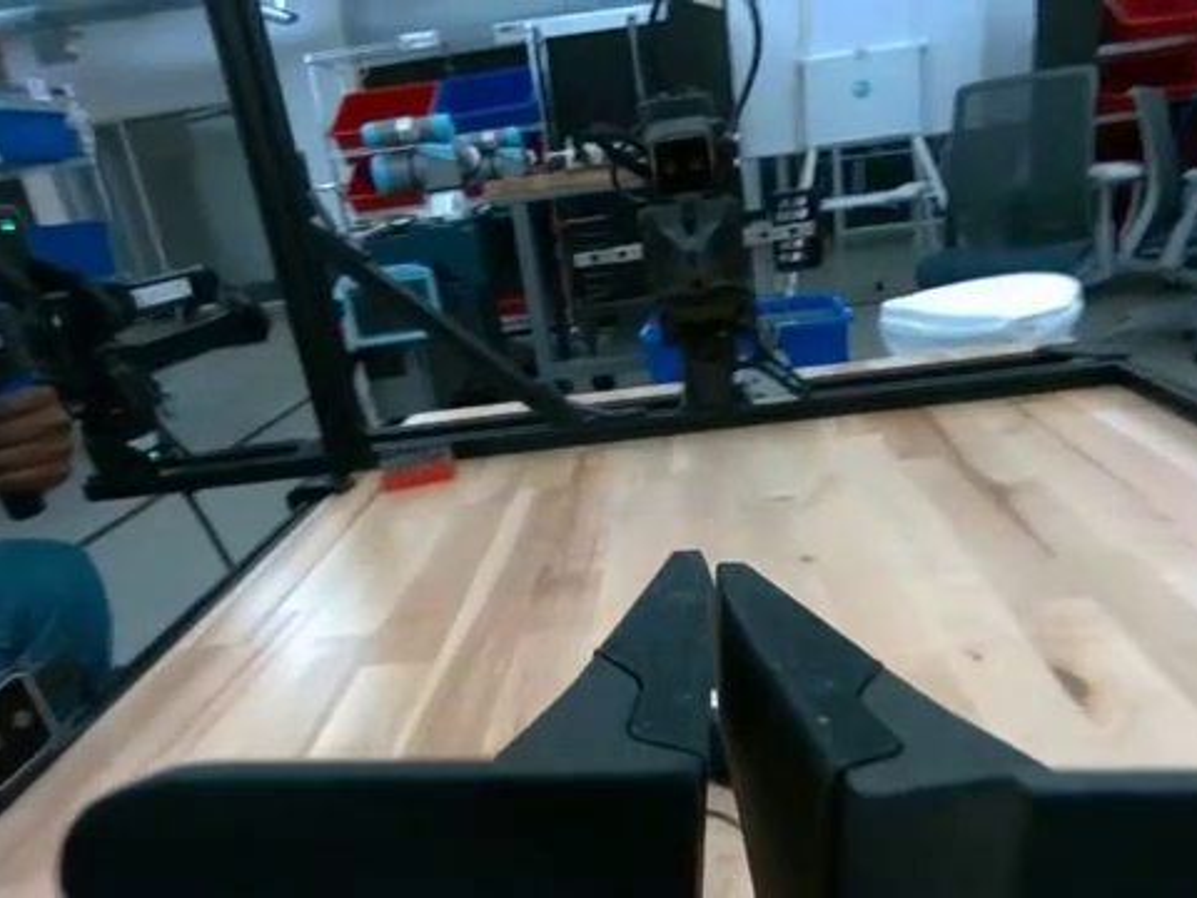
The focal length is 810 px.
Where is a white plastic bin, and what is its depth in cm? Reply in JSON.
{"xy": [1001, 310], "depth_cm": 171.7}
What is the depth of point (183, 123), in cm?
475.4
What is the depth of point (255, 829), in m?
0.035
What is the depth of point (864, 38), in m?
4.562
